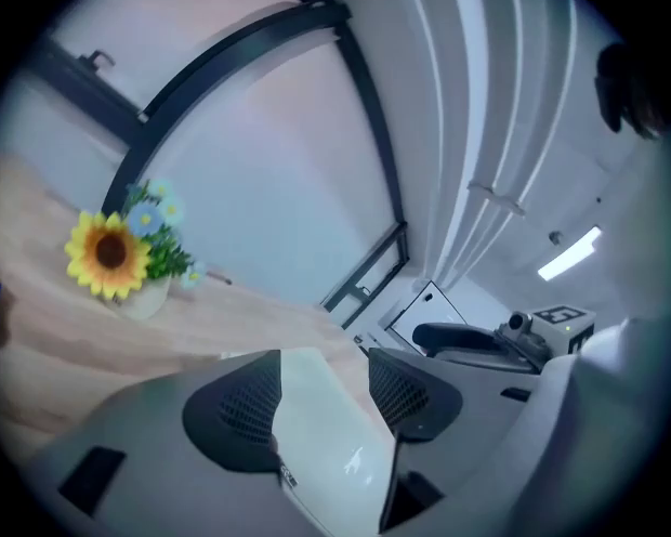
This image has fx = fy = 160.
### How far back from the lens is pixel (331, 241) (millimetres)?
Looks like 1163 millimetres.

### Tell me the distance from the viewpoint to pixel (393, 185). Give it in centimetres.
About 115.7 centimetres from the camera.

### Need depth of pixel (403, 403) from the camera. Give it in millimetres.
Its depth is about 62 millimetres.

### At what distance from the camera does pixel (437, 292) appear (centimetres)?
About 209.1 centimetres from the camera.

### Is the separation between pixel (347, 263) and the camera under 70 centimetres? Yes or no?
No.

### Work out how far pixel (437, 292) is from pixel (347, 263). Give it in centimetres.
It's about 151.3 centimetres.

